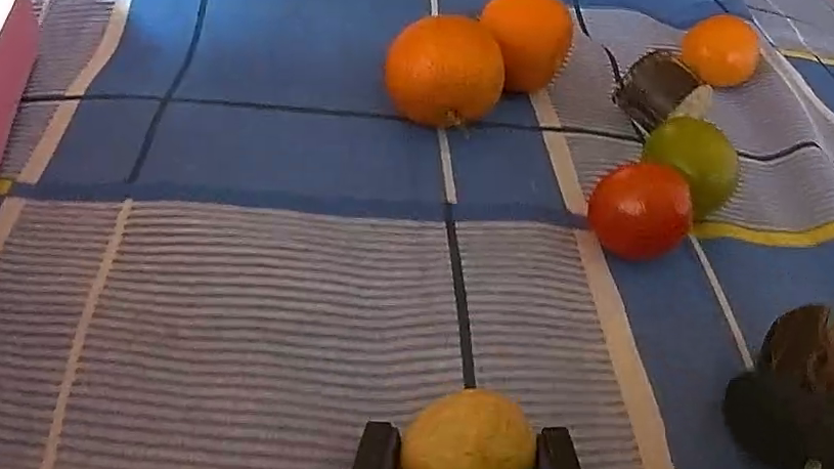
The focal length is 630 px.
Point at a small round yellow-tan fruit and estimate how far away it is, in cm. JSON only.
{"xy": [467, 465], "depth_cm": 10.6}
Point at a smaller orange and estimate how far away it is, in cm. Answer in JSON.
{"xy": [720, 48], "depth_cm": 25.3}
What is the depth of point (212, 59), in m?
0.210
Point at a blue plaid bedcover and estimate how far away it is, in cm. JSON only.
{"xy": [224, 343], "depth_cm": 13.6}
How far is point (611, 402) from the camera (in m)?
0.144
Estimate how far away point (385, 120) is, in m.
0.204
